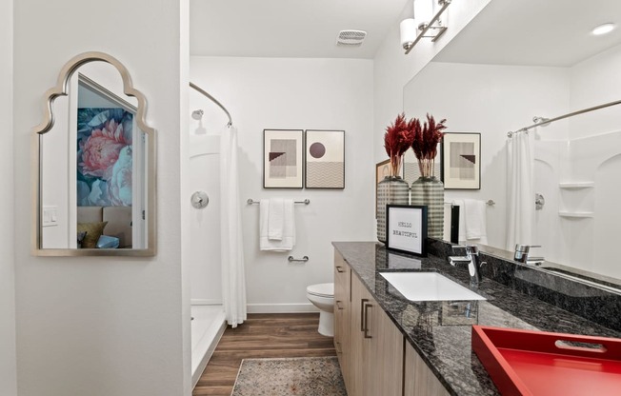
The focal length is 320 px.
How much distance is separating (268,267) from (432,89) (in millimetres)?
2260

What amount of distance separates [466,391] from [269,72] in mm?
3202

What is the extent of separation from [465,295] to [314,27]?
239 centimetres

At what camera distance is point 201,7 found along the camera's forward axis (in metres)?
2.40

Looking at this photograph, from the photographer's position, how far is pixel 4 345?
1.44 metres

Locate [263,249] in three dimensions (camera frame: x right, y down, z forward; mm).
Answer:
(-467, 514, 3133)

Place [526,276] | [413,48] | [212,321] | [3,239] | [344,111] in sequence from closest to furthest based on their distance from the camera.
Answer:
[526,276]
[3,239]
[413,48]
[212,321]
[344,111]

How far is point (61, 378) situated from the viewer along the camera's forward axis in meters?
1.50

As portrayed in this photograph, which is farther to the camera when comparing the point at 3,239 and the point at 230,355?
the point at 230,355

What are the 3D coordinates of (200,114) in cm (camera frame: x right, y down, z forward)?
(-109, -83, 314)

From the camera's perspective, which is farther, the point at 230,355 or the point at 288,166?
the point at 288,166

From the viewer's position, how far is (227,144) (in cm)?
284

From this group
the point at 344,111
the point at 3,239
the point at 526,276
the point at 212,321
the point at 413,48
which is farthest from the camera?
the point at 344,111

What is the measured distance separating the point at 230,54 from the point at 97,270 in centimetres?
244

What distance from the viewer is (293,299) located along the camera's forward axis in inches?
129

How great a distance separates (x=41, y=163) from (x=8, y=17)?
672 mm

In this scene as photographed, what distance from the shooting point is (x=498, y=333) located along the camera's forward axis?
66cm

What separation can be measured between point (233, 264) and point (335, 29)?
2.20 meters

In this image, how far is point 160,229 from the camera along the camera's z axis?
4.89ft

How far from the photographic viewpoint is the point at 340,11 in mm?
2443

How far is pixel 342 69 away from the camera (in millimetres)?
3271

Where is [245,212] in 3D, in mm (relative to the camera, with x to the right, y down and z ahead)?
(-670, 152, 3248)
